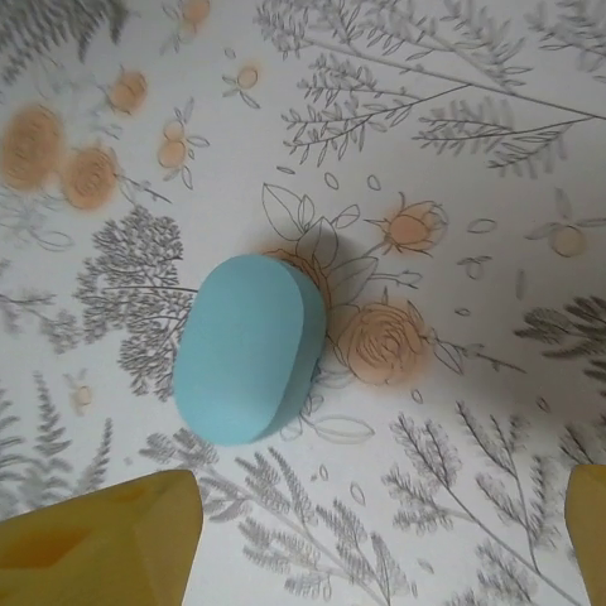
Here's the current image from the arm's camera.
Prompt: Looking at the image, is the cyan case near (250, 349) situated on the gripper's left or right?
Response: Left

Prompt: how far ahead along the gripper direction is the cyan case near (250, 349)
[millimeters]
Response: 58 mm

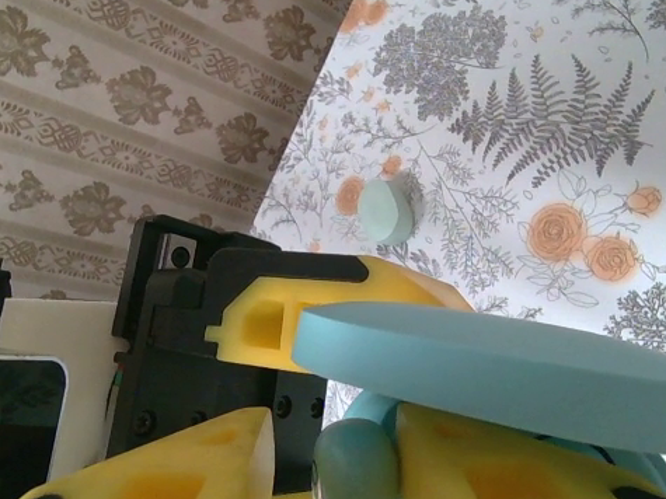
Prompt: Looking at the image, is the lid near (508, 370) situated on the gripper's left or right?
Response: Right

